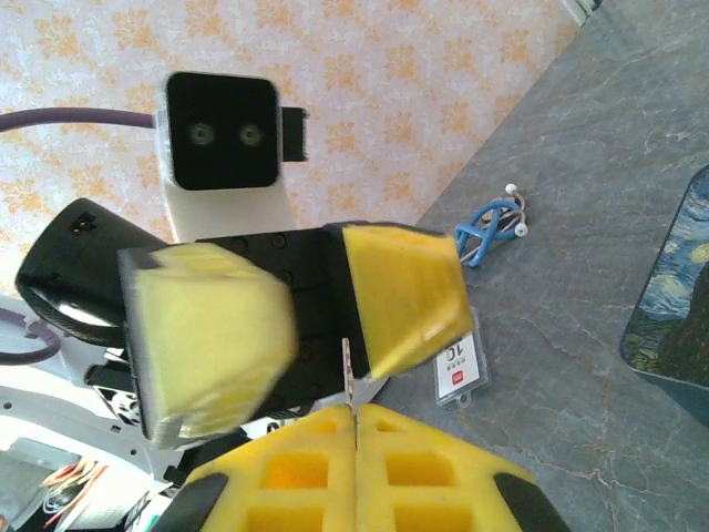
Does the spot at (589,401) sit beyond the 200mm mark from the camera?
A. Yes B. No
A
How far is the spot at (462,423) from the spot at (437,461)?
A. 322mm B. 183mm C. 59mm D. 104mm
A
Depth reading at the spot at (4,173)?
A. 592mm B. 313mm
A
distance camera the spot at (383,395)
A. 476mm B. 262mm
A
